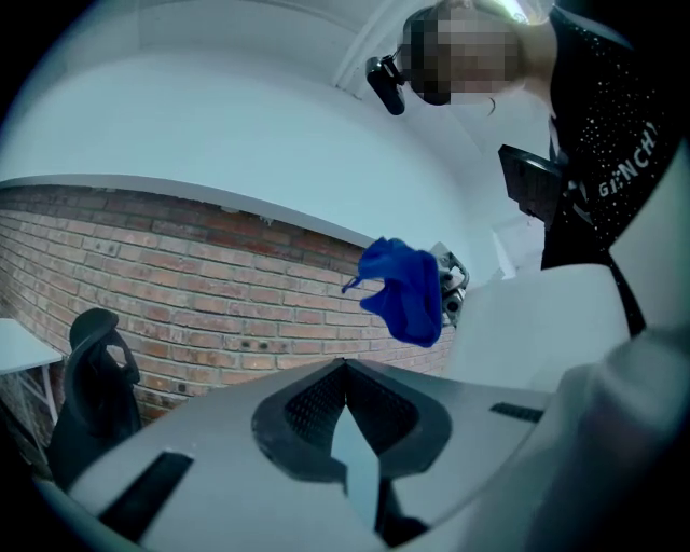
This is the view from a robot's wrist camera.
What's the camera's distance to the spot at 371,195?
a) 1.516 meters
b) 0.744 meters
b
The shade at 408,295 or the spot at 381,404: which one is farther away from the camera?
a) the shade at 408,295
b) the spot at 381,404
a
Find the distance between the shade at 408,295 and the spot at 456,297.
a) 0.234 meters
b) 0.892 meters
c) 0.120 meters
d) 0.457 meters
c
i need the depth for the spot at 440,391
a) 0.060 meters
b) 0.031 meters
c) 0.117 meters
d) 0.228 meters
a
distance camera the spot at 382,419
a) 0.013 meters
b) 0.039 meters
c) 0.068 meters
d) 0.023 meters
c
